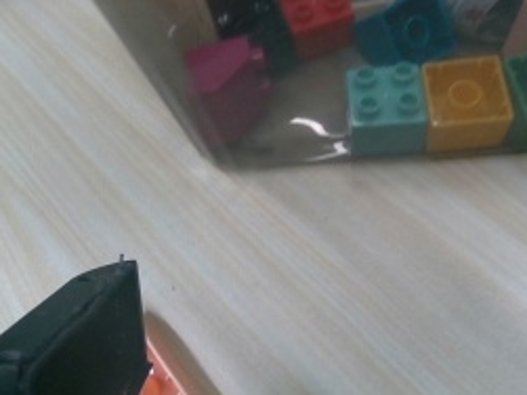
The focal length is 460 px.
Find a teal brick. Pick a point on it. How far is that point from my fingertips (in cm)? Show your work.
Where the fingertips would meet: at (339, 276), depth ≈ 11.2 cm
Teal brick: at (387, 93), depth ≈ 19.1 cm
Ahead = object depth - fingertip depth = 19.1 - 11.2 = 7.9 cm
Right of the fingertips ≈ 2.6 cm
Down from the fingertips ≈ -7.2 cm
Distance = √(ahead² + right² + down²) = √(7.9² + 2.6² + (-7.2)²) = 11.0 cm
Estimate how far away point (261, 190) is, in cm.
20.8
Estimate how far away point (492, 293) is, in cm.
17.7
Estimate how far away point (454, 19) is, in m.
0.21
